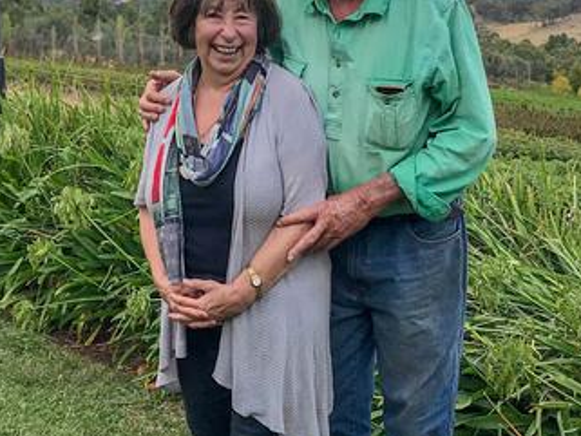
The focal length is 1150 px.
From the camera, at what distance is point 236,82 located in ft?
9.28

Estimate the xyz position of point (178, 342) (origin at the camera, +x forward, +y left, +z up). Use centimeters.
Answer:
(286, 27, -31)

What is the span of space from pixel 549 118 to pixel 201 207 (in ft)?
84.9

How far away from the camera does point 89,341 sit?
5897mm

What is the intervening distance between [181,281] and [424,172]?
65 centimetres

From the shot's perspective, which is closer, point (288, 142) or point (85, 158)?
point (288, 142)

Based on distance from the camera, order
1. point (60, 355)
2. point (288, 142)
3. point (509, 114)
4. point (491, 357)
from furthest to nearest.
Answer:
point (509, 114) → point (60, 355) → point (491, 357) → point (288, 142)

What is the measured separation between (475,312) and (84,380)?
198cm

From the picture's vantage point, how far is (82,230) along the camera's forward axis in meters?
6.06

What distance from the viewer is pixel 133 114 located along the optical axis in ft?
23.0

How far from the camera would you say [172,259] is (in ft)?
9.25

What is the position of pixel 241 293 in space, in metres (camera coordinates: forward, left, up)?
(2.73, 0.11, -0.18)

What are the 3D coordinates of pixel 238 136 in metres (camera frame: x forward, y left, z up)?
(2.75, 0.12, 0.19)

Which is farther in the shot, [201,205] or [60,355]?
[60,355]

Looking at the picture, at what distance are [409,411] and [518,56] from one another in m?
38.5

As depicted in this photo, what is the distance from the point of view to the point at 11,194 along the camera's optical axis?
6688mm

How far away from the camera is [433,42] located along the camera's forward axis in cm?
289

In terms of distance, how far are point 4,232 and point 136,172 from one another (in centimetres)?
104

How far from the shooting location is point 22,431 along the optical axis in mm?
4759

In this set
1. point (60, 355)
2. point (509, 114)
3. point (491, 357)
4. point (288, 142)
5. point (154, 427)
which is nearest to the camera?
point (288, 142)

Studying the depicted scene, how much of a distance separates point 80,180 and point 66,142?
0.38 meters

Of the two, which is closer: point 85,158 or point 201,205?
point 201,205

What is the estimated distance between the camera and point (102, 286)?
588 centimetres
